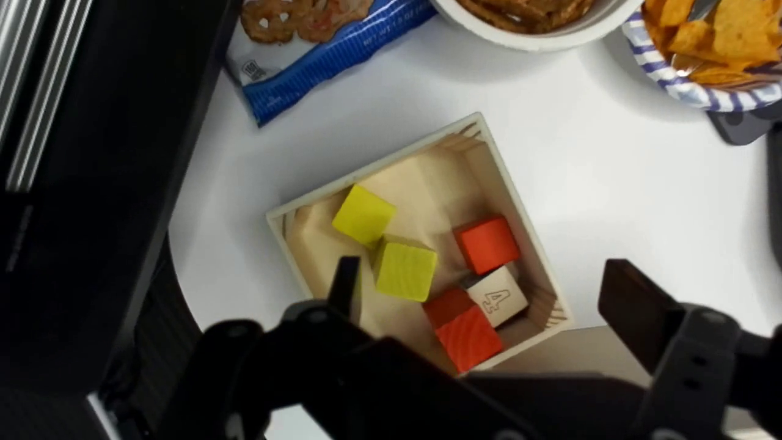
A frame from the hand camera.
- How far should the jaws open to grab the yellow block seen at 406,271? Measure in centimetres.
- 3.2 cm
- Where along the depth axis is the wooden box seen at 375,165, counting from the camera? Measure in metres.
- 0.247 m
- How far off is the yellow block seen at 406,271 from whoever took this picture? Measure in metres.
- 0.245 m
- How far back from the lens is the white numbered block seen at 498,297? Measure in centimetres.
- 27.8 cm
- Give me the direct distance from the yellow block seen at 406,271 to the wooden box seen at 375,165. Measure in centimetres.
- 6.0 cm
